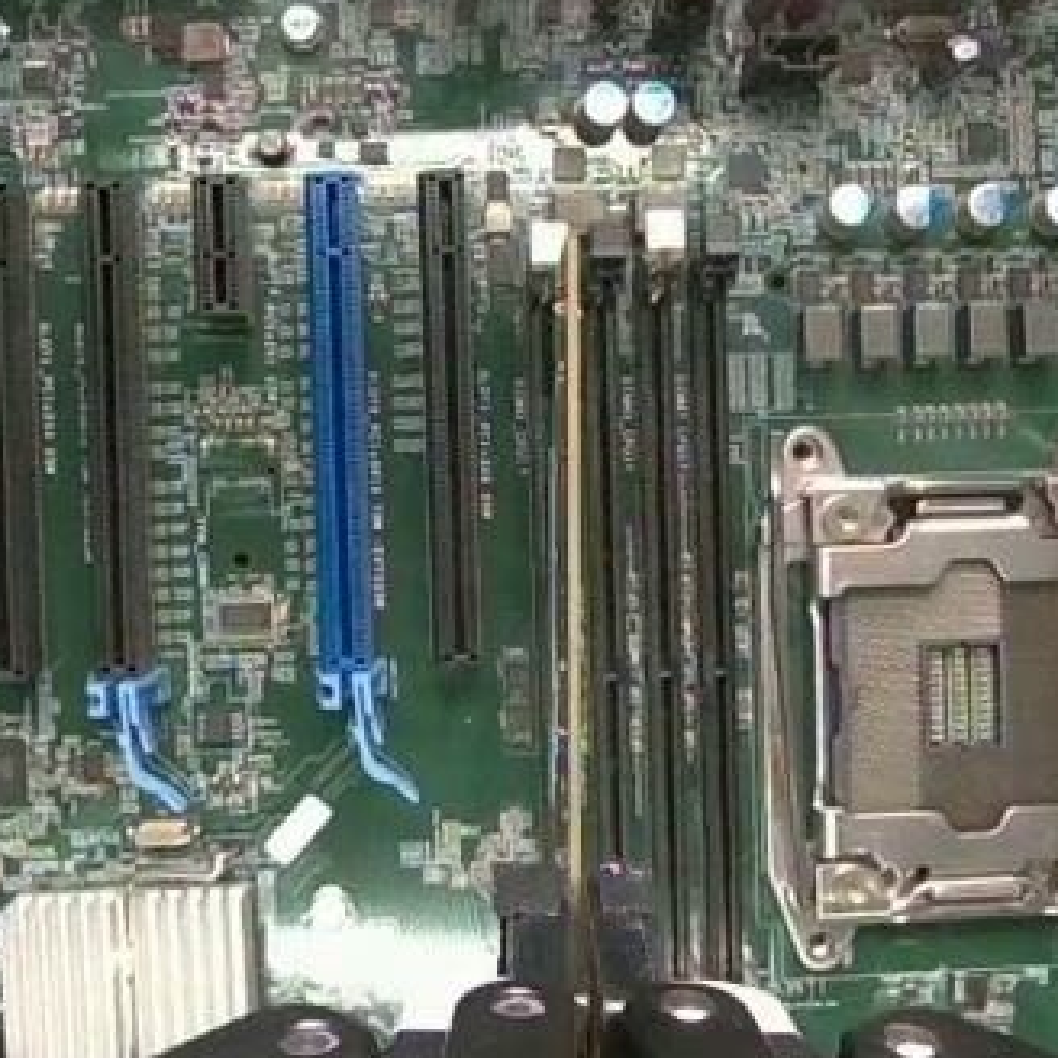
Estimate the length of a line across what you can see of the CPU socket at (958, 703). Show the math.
Actual span ≈ 8.3 cm
Edge pixels: (949, 478), (968, 917)
Apparent span = √((968 - 949)² + (917 - 478)²) = 439 px
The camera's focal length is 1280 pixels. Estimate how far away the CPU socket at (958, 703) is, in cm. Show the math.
Depth = focal length · actual span / apparent span = 1280 · 8.3 / 439 = 24.2 cm
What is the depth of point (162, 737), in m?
0.238
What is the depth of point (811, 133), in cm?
24.2
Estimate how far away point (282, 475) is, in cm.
23.8
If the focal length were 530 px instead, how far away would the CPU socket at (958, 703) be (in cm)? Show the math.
Depth = focal length · actual span / apparent span = 530 · 8.3 / 439 = 10.0 cm
